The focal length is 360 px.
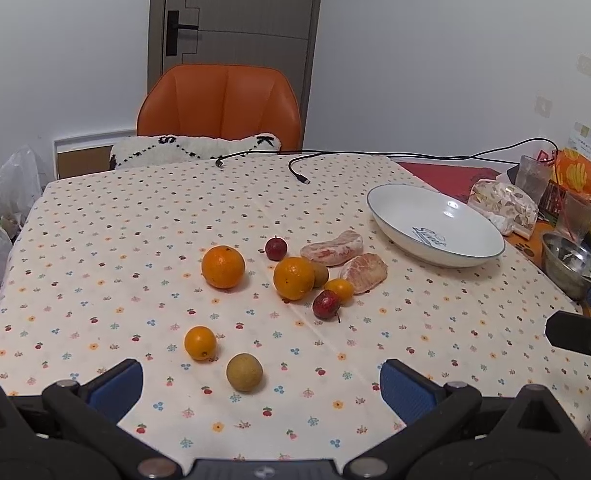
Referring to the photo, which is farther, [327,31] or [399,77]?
[327,31]

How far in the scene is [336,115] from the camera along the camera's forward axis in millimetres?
1774

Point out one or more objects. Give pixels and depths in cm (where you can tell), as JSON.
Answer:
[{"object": "orange chair", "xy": [218, 103], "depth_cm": 103.6}, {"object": "brown round fruit", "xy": [243, 372], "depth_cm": 23.7}, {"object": "dotted tablecloth", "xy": [150, 223], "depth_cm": 43.2}, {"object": "empty white plate", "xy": [433, 231], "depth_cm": 50.7}, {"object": "black cable", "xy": [301, 177]}]

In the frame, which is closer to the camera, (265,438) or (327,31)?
(265,438)

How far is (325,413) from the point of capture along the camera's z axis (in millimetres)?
237

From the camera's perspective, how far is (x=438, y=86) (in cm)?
117.9

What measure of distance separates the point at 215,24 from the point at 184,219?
1.55 meters

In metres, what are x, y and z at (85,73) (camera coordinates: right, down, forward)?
(-0.971, -0.828, 1.377)

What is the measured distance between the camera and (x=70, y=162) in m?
1.46

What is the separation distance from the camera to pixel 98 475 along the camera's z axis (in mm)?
46

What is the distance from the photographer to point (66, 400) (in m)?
0.07

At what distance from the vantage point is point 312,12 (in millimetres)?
1726

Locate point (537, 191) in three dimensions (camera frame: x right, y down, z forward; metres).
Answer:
(0.506, -0.113, 0.625)

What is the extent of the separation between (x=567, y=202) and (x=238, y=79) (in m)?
0.94

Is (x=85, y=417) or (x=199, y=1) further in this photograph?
(x=199, y=1)

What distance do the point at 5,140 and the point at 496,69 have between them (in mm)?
2085

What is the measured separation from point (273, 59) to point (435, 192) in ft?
5.12

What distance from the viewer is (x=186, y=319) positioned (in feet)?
0.98
